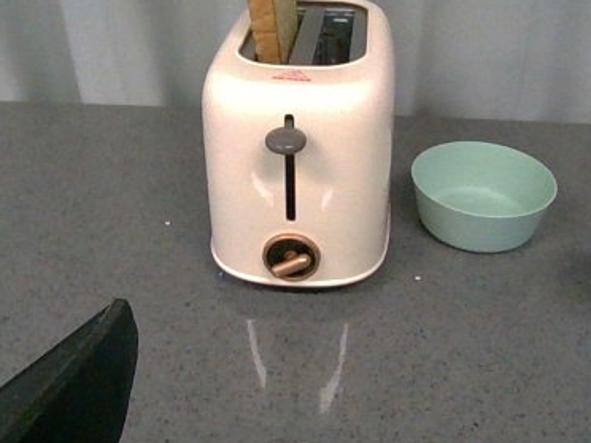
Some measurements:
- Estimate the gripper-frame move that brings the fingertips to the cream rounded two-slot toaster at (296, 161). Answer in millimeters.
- 27 mm left, then 108 mm down, then 270 mm forward
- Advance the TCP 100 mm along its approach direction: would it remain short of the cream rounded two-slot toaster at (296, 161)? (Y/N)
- Y
